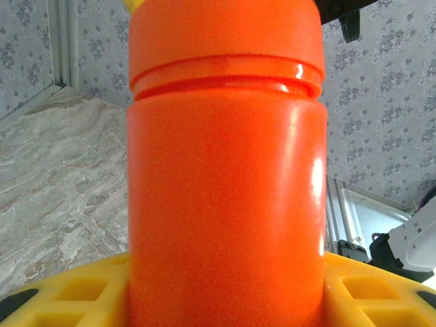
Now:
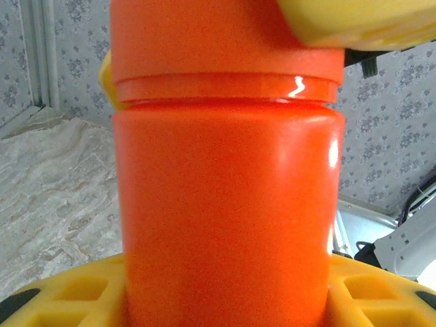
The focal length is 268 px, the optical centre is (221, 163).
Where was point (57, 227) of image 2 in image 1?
[76, 202]
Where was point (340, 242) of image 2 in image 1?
[354, 234]
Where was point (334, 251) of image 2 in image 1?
[345, 244]
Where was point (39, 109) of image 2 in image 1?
[60, 88]
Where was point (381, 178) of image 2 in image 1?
[399, 172]
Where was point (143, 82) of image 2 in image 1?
moved
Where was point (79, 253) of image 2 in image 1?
[96, 228]
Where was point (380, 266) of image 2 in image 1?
[396, 257]
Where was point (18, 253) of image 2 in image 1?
[39, 224]
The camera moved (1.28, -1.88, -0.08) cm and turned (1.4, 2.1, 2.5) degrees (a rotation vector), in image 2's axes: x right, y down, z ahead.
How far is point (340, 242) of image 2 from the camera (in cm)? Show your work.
Same point in image 1: (354, 234)
Lens distortion: small
Without the rotation = (354, 234) rotated by (-1.4, -2.1, -2.5) degrees = (346, 234)
Shift in y = 234 − 242 = -8 px, too small to triangulate
Depth ≈ 64.6 cm
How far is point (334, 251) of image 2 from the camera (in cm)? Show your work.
Same point in image 1: (345, 244)
Lens distortion: small
Without the rotation = (345, 244) rotated by (-1.4, -2.1, -2.5) degrees = (338, 245)
Shift in y = 245 − 251 = -6 px, too small to triangulate
Depth ≈ 61.3 cm
